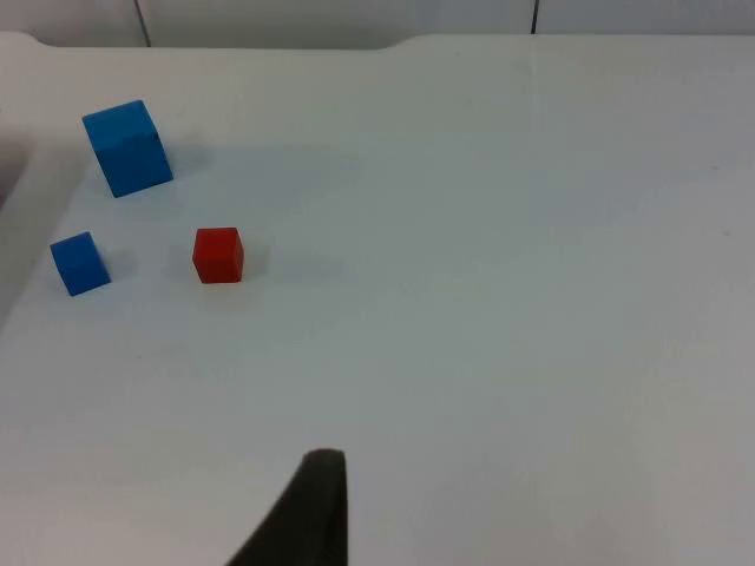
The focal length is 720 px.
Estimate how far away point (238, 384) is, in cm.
46.5
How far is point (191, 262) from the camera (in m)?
0.539
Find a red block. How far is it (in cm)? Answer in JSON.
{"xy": [218, 255], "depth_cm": 50.7}
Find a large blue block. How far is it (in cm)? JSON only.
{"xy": [127, 146], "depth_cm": 56.2}
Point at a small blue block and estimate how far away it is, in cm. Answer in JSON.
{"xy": [81, 263], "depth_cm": 50.7}
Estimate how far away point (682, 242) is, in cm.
53.1
